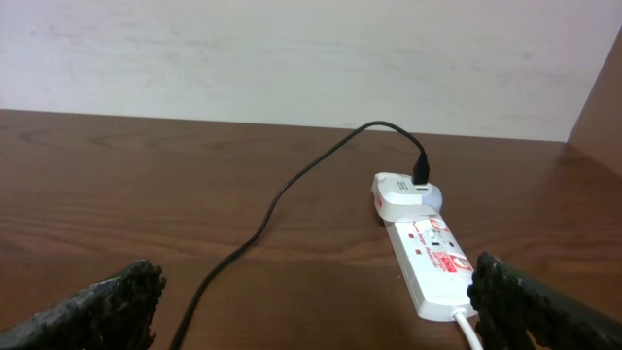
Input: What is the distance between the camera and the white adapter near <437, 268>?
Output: 29.0 centimeters.
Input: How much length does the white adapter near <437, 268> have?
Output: 15.9 centimeters.
